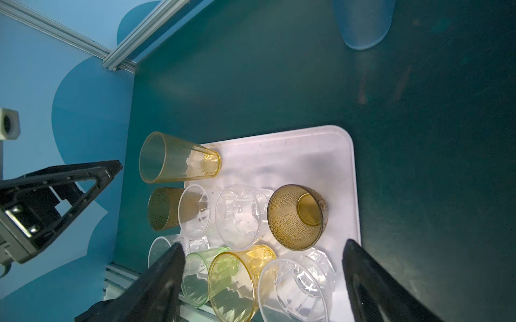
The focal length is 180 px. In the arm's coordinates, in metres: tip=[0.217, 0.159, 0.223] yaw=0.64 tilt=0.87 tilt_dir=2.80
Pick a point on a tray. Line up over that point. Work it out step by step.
Tray: pixel (307, 157)
Where the gripper would land: (323, 218)
Offset right in the picture ~ -0.040 m
Offset up in the picture ~ 0.081 m
Picture right, in the arm's axes = (cos(yaw), sin(yaw)) = (cos(0.64), sin(0.64)) = (0.802, 0.597)
Picture up, in the arm's axes = (-sin(yaw), cos(yaw)) = (-0.597, 0.802)
Move = offset right * picture right + offset up * picture up = -0.040 * (0.802, 0.597) + 0.081 * (-0.597, 0.802) = (-0.080, 0.041) m
New position = tip + move = (0.217, 0.159) + (-0.080, 0.041) = (0.137, 0.200) m
Length of the move = sqrt((-0.080)**2 + 0.041**2) = 0.090 m
Lined up already (within 0.02 m)? 0.090 >= 0.02, so no
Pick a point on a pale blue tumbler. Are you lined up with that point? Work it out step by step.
Pale blue tumbler: pixel (364, 17)
Where the gripper would land: (323, 218)
Offset right in the picture ~ 0.066 m
Offset up in the picture ~ 0.235 m
Picture right, in the arm's axes = (cos(yaw), sin(yaw)) = (cos(0.64), sin(0.64)) = (0.802, 0.597)
Picture up, in the arm's axes = (-sin(yaw), cos(yaw)) = (-0.597, 0.802)
Move = offset right * picture right + offset up * picture up = 0.066 * (0.802, 0.597) + 0.235 * (-0.597, 0.802) = (-0.087, 0.228) m
New position = tip + move = (0.217, 0.159) + (-0.087, 0.228) = (0.130, 0.387) m
Length of the move = sqrt((-0.087)**2 + 0.228**2) = 0.244 m
Lined up (within 0.02 m)? 0.244 >= 0.02, so no
